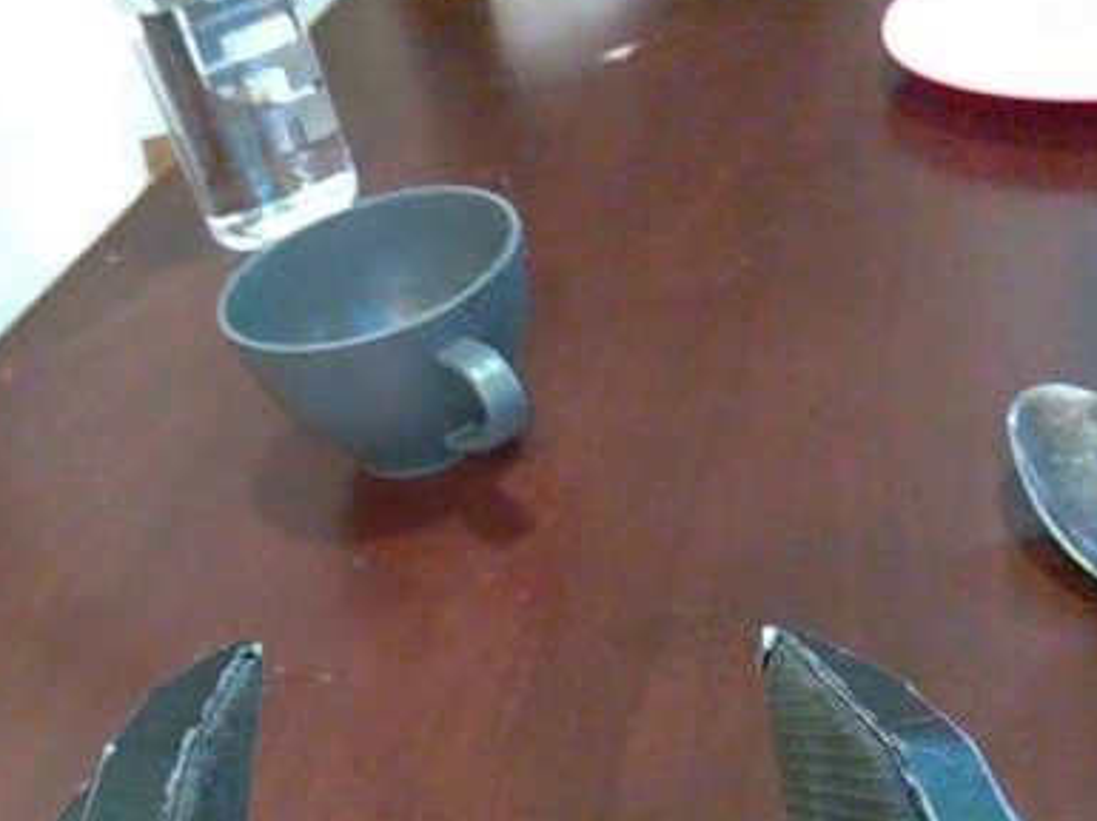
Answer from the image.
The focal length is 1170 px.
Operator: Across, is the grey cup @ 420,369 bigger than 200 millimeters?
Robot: no
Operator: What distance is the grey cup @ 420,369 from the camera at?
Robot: I'd estimate 12.6 inches.
